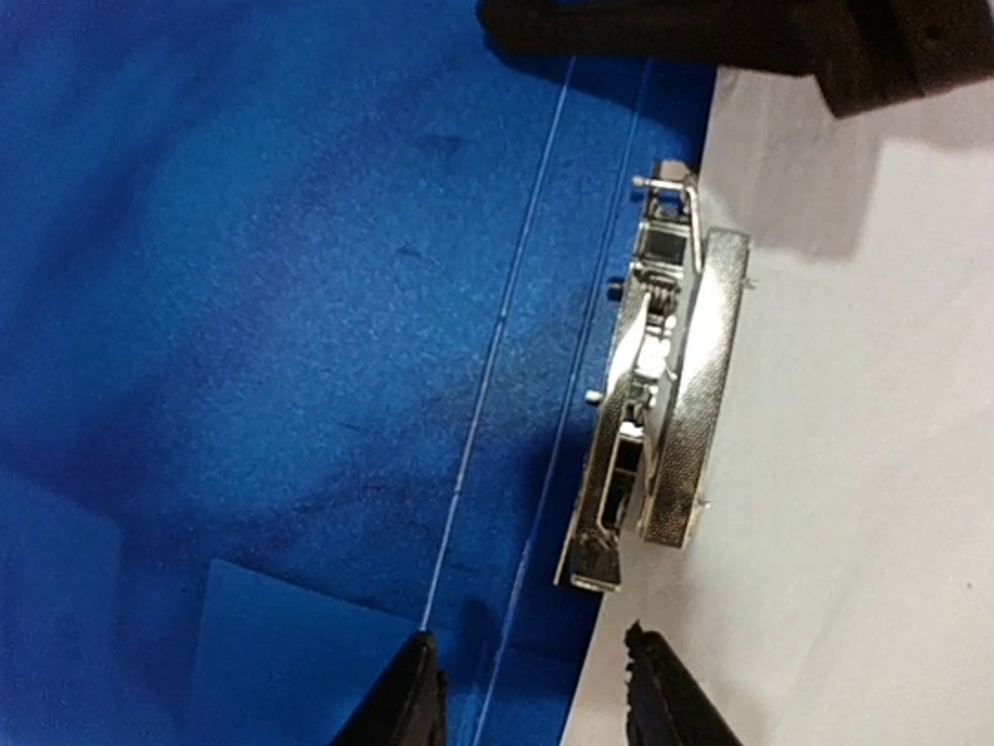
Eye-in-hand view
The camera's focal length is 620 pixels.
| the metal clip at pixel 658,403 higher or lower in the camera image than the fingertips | higher |
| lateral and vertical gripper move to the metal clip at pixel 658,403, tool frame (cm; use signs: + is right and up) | (+2.5, +2.2) |
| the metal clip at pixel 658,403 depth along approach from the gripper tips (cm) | 4.8 |
